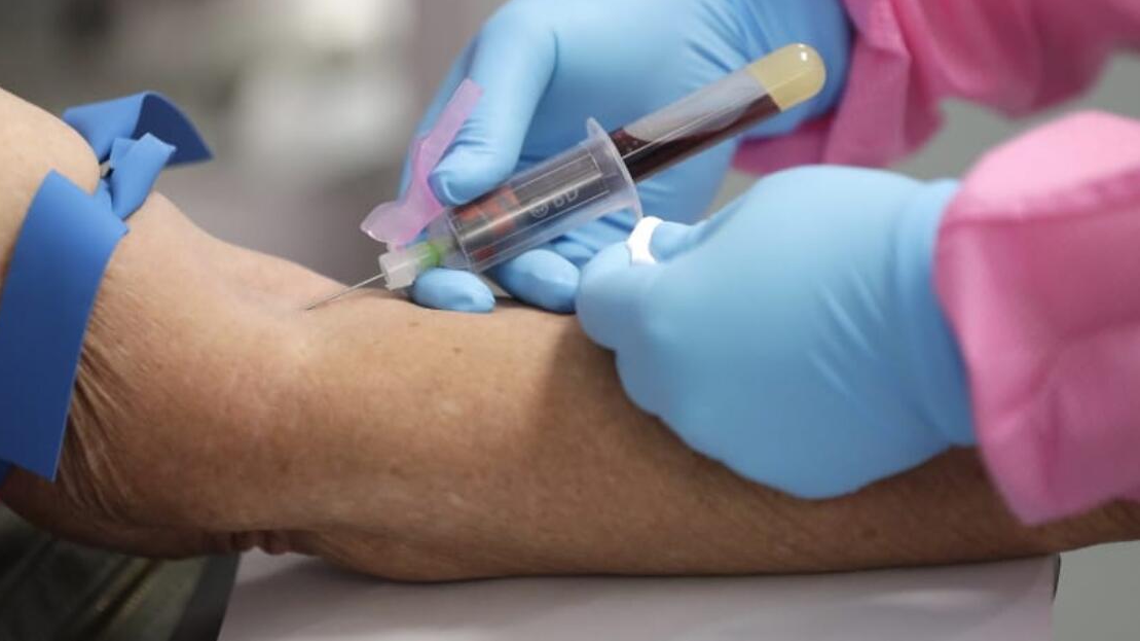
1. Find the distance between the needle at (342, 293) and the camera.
46.0 cm
